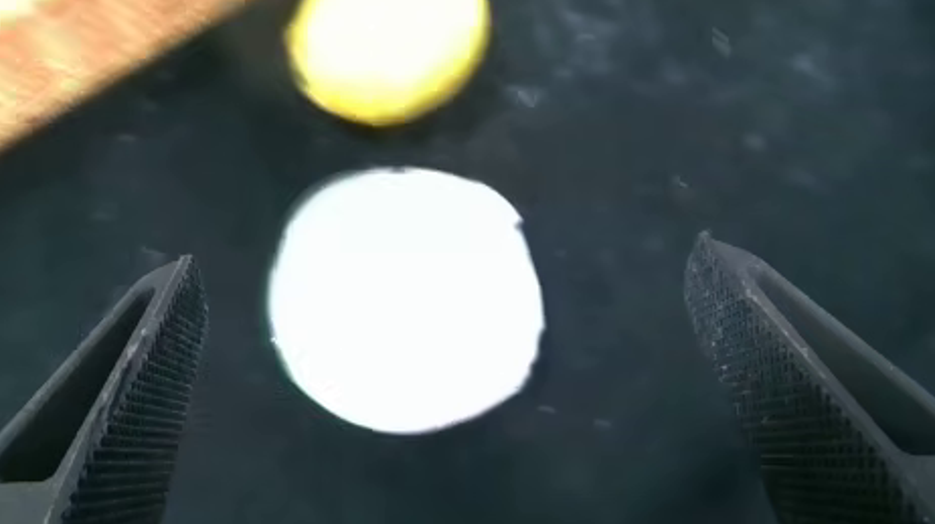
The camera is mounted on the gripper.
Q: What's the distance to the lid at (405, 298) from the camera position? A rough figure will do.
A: 257 mm.
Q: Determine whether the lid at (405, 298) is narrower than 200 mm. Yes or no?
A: Yes.
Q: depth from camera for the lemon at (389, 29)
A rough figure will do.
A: 246 mm.
